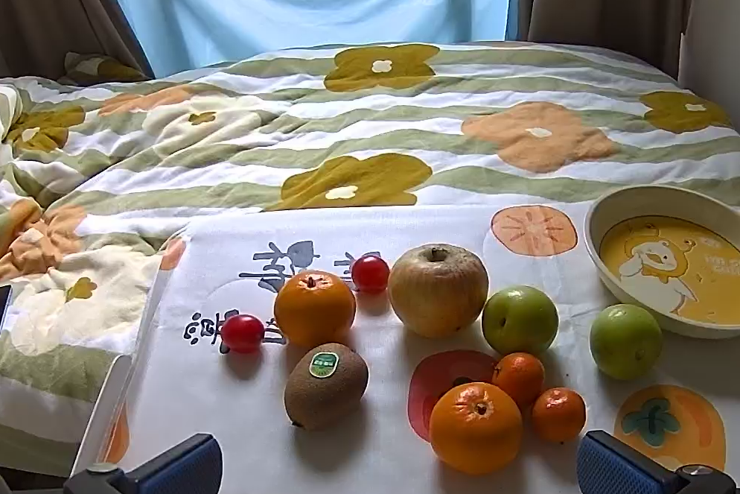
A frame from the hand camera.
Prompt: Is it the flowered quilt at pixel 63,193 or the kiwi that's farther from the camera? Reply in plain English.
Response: That would be the flowered quilt.

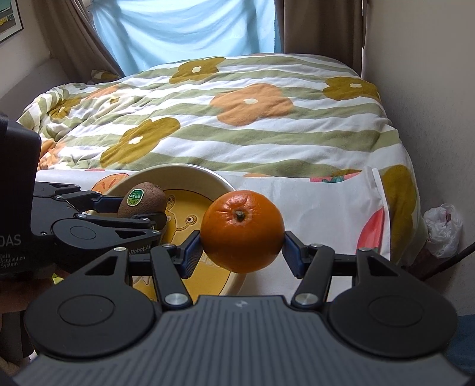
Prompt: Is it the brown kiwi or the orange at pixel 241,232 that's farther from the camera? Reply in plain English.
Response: That would be the brown kiwi.

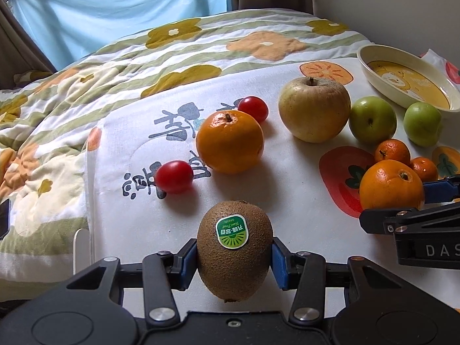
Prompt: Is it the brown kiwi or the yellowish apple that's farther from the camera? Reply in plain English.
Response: That would be the yellowish apple.

